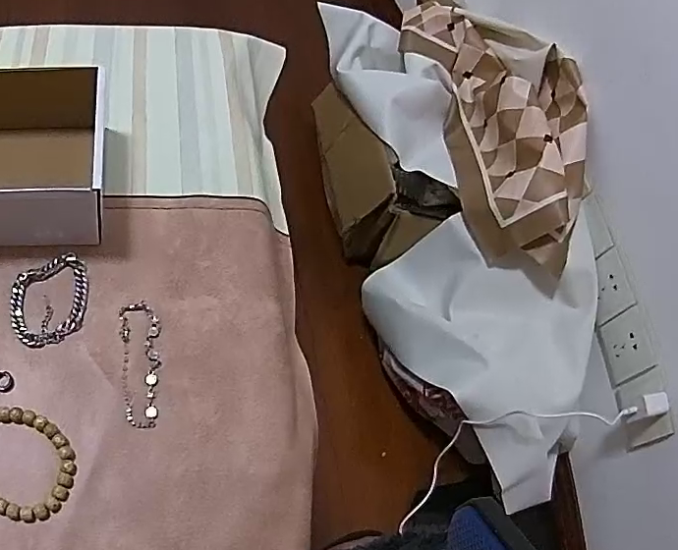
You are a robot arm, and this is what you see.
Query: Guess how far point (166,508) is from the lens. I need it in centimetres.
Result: roughly 35.2 cm
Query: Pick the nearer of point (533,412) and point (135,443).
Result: point (135,443)
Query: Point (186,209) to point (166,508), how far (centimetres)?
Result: roughly 22.7 cm
